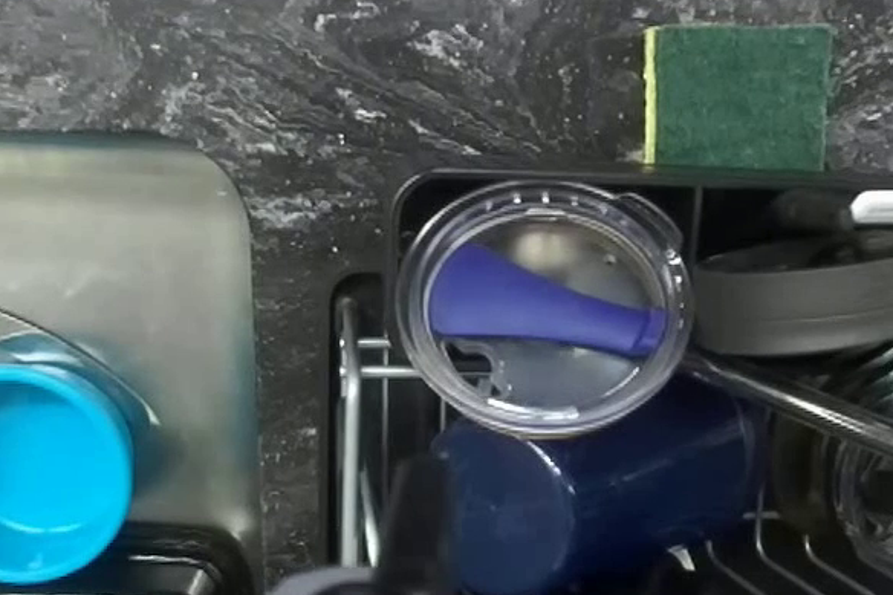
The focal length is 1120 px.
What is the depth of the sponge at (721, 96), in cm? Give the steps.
Physical size ≈ 8.2 cm
Endpoints: (646, 96), (827, 98)
Size in the image = √((827 − 646)² + (98 − 96)²) = 181 px
Distance = focal length × physical size ÷ size in the image = 1120 × 8.2 ÷ 181 = 50.7 cm
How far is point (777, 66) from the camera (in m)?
0.49
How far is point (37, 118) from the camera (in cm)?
46.2
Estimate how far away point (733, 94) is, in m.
0.49
